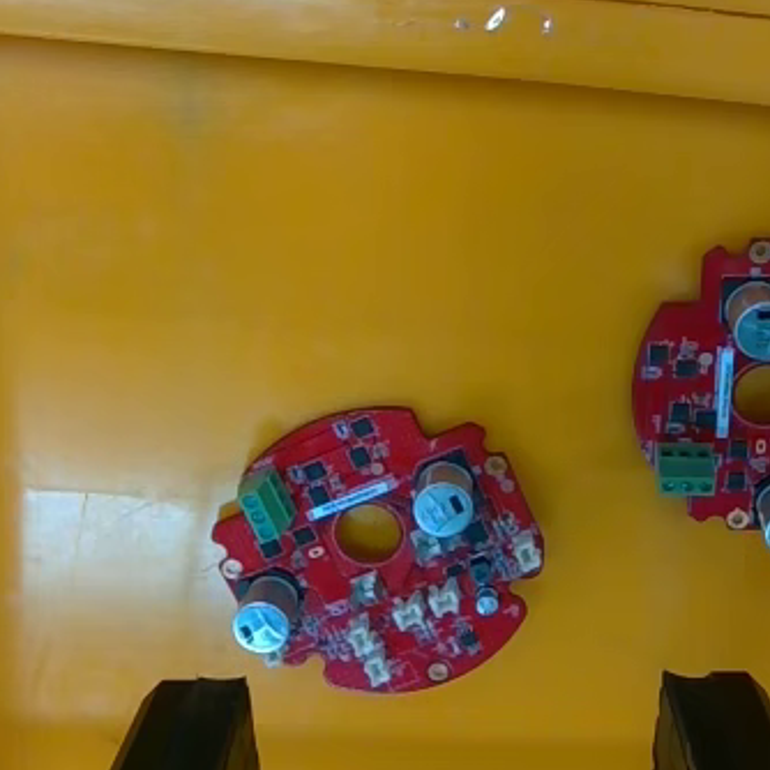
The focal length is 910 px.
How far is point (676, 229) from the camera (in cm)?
24.0
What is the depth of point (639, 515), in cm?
27.3
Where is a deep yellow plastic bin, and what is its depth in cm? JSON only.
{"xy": [220, 72], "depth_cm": 22.1}
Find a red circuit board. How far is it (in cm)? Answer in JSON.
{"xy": [344, 609], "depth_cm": 26.7}
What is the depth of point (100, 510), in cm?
26.5
